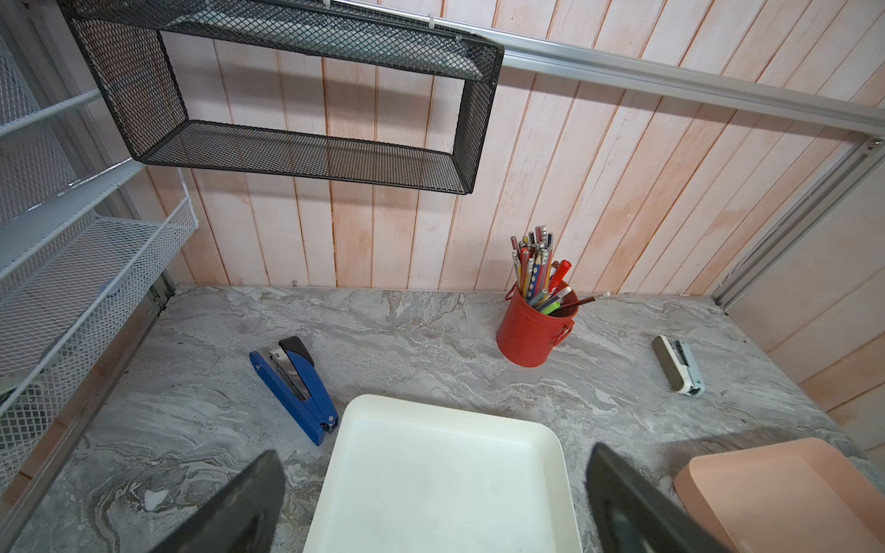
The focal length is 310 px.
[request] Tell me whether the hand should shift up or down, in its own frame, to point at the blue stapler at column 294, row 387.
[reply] Down.
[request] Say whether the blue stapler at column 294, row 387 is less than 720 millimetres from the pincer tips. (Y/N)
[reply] Y.
